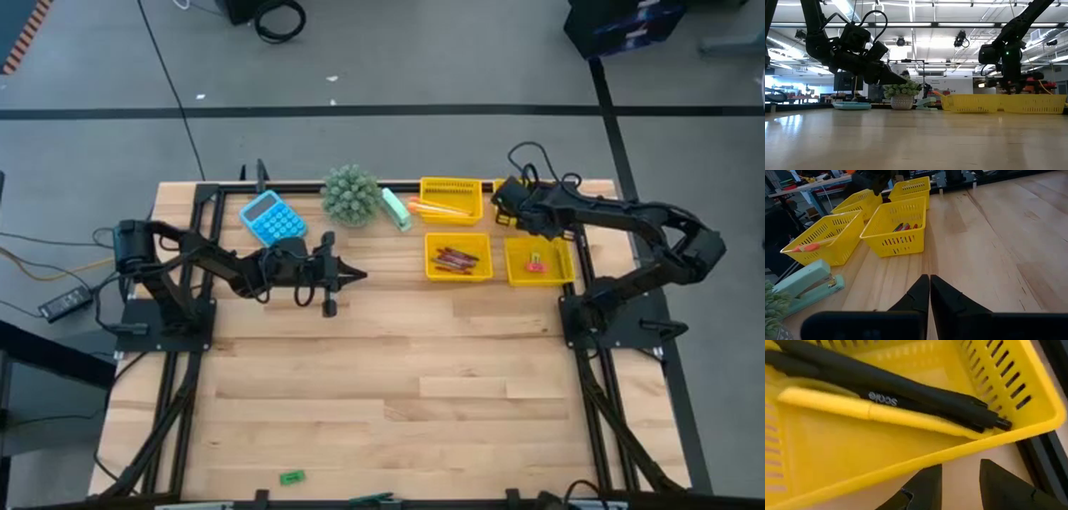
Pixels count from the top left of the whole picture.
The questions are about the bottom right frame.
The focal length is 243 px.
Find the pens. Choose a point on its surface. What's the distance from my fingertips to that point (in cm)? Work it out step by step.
Where the fingertips would meet: pixel (965, 468), depth ≈ 10.9 cm
Pens: pixel (883, 385), depth ≈ 15.7 cm
Forward = object depth − fingertip depth = 15.7 − 10.9 = 4.8 cm
Right of the fingertips ≈ -4.8 cm
Down from the fingertips ≈ -4.5 cm
Total distance = √(forward² + right² + down²) = √(4.8² + (-4.8)² + (-4.5)²) = 8.1 cm
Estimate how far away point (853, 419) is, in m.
0.17
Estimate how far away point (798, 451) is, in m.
0.16
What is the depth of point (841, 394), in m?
0.17
